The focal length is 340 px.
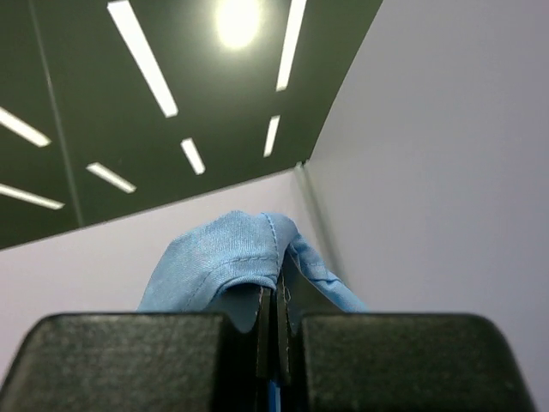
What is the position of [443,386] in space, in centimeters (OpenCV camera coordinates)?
(1.5, 1.6, 3.0)

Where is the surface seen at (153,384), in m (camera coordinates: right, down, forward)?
(-0.011, 0.016, 0.030)

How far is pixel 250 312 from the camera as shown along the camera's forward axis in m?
0.08

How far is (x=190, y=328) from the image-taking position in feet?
0.11

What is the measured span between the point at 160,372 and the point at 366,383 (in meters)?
0.02

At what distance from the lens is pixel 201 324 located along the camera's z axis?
34mm

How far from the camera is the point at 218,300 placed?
0.293ft

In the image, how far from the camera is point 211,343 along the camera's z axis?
0.03 meters

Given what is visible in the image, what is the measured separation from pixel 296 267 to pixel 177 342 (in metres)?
0.09

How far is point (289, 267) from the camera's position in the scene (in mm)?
117

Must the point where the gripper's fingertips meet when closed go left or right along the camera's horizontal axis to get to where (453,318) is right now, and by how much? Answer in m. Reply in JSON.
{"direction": "right", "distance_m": 0.020}

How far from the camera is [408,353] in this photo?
3.2 centimetres

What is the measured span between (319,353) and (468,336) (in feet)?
0.05

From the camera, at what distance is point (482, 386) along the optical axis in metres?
0.03

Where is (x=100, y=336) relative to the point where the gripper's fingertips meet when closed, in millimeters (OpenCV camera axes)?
(-16, -7, -116)

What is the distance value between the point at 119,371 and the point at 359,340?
23 mm

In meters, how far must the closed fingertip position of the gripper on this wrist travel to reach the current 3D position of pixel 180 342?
0.12

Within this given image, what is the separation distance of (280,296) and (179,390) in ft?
0.21

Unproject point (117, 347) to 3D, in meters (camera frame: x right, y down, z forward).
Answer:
(-0.016, 0.013, 0.032)

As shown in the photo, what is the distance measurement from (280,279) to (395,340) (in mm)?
74

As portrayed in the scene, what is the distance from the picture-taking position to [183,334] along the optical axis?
0.109ft
